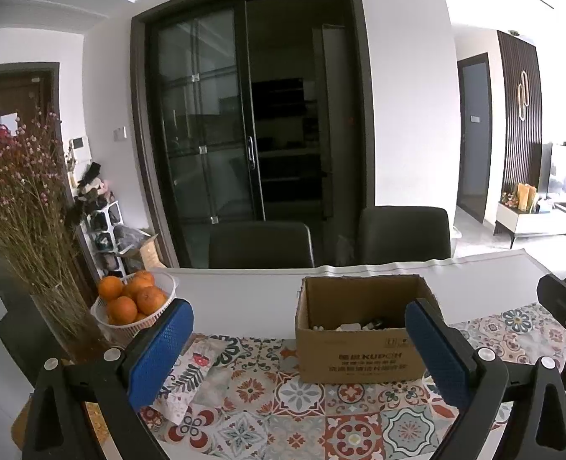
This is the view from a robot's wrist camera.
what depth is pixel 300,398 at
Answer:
Looks like 39.0 centimetres.
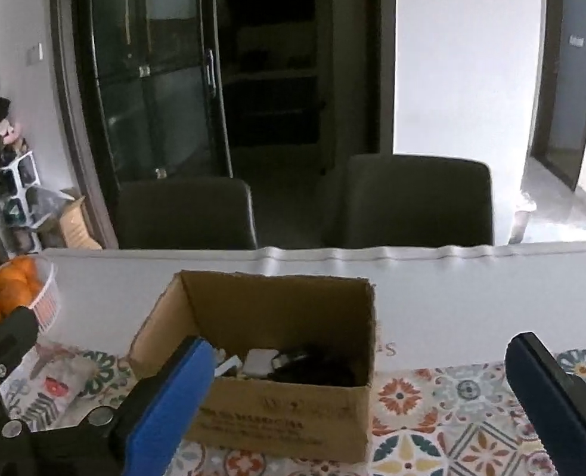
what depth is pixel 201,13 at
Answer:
Looks like 131.1 centimetres.
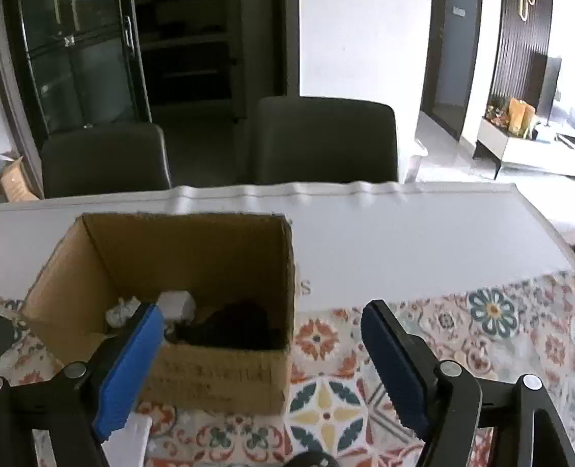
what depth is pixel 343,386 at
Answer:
Looks like 31.9 centimetres.
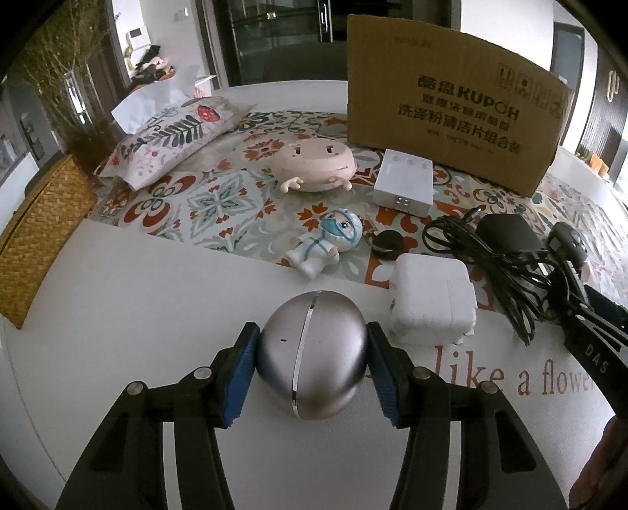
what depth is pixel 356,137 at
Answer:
Looks like 23.1 centimetres.
